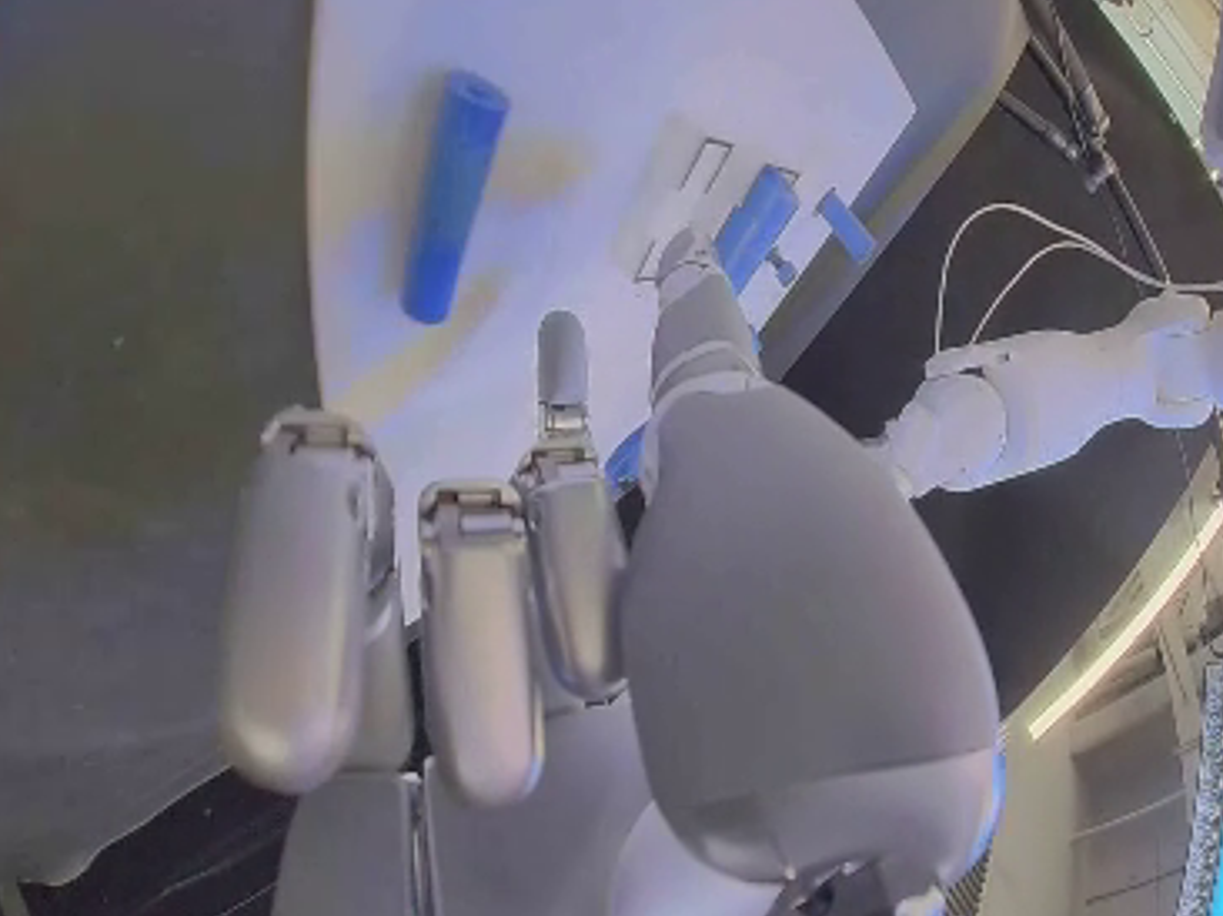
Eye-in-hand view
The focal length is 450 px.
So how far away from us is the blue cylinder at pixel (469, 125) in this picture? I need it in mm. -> 79 millimetres
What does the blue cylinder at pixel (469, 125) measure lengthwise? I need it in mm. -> 49 millimetres
